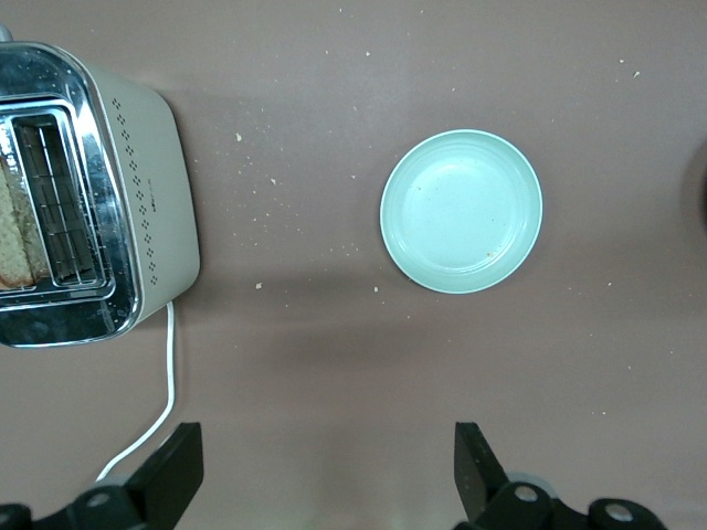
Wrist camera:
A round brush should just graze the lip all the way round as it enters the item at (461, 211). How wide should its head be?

~184 millimeters

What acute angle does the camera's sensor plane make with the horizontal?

~12 degrees

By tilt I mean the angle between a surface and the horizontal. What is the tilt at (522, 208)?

~23 degrees

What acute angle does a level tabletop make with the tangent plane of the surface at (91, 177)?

~7 degrees

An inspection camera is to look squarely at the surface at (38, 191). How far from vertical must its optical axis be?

~70 degrees

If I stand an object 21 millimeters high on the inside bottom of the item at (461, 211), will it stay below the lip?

no

